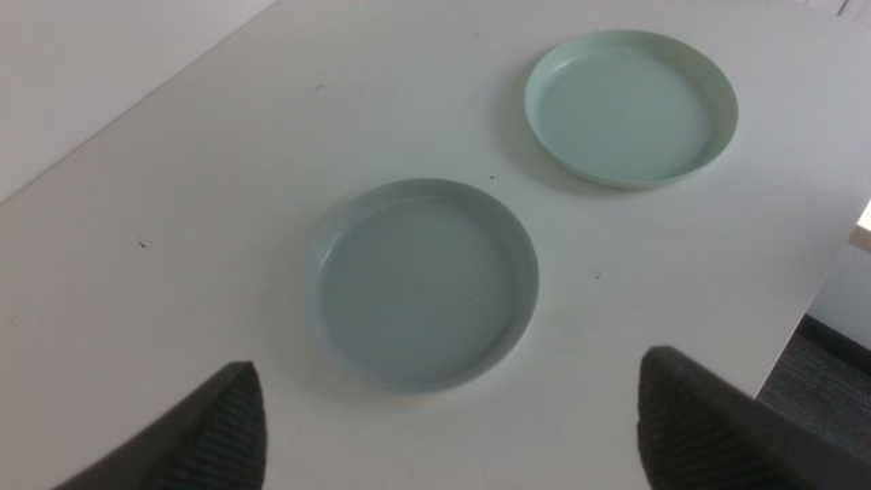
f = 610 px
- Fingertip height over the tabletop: 31 cm
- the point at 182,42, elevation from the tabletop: 6 cm
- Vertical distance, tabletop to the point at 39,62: 11 cm
